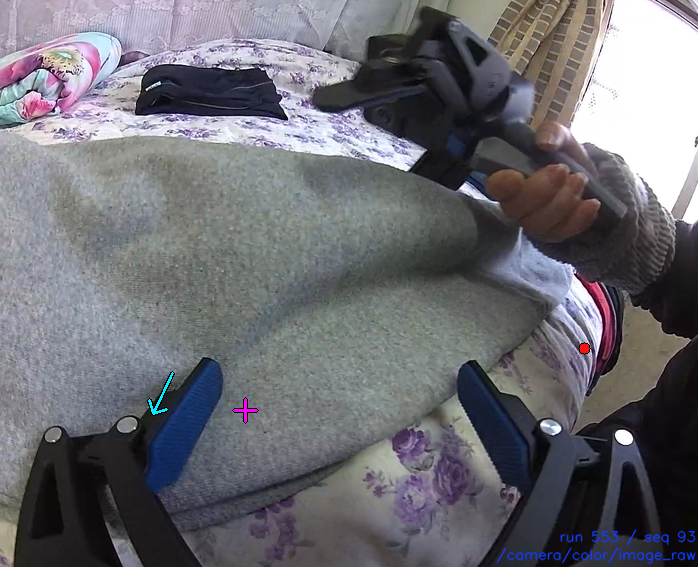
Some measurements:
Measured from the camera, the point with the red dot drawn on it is 245 millimeters away.
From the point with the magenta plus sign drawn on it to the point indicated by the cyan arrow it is 36 millimeters.
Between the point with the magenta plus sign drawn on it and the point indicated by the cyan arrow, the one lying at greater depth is the point with the magenta plus sign drawn on it.
